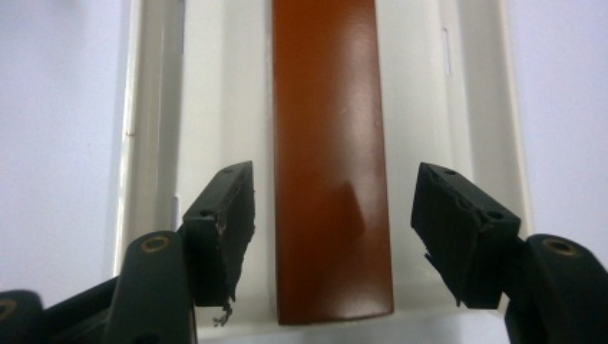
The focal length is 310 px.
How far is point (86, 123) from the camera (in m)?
0.165
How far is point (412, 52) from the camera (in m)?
0.208
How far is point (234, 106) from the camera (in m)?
0.181
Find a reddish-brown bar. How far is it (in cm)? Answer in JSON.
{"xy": [334, 280], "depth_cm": 12.3}
